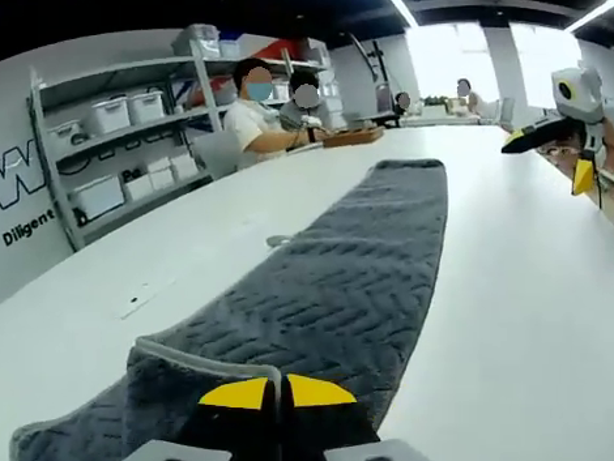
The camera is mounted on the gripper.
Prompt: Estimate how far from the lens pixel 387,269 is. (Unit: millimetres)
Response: roughly 228 millimetres

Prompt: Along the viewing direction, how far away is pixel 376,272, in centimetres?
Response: roughly 23 centimetres

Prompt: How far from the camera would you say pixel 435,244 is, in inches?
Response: roughly 10 inches

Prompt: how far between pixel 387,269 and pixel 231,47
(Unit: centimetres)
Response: roughly 322 centimetres

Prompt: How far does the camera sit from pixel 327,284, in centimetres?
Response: roughly 23 centimetres

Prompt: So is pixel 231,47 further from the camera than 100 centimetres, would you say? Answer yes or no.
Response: yes

